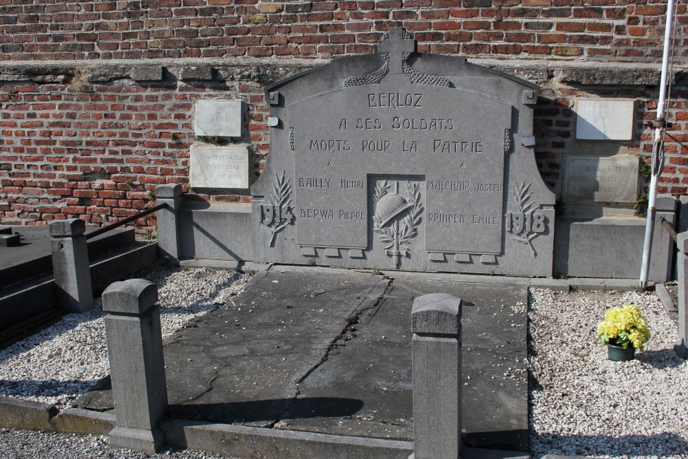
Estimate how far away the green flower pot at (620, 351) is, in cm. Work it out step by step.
Opposite edges: (607, 351), (634, 354)
Actual span ~ 18.9 cm
Span in pixels = sqrt((634 - 607)**2 + (354 - 351)**2) = 27 px
Focal length ~ 610 px
Distance = focal length * actual span / span in pixels = 610 * 18.9 / 27 = 427.0 cm
